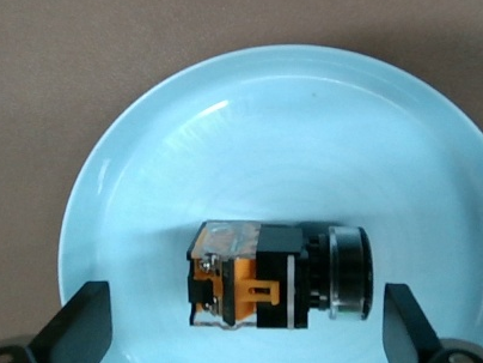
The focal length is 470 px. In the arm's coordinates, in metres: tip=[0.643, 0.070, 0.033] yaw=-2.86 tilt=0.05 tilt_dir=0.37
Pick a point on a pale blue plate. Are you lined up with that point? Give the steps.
Pale blue plate: pixel (165, 152)
Spot straight below the gripper: (247, 308)
Offset right in the picture ≈ -0.035 m
Offset up in the picture ≈ 0.053 m
Picture right, in the arm's axes = (cos(yaw), sin(yaw)) = (cos(-2.86), sin(-2.86)) = (-0.961, -0.278)
Picture up, in the arm's axes = (-sin(yaw), cos(yaw)) = (0.278, -0.961)
Move = offset right × picture right + offset up × picture up = -0.035 × (-0.961, -0.278) + 0.053 × (0.278, -0.961) = (0.048, -0.041) m
New position = tip + move = (0.643, 0.070) + (0.048, -0.041) = (0.691, 0.029) m
Length of the move = √(0.048² + (-0.041)²) = 0.063 m
Lined up (within 0.02 m)? 0.063 ≥ 0.02, so no
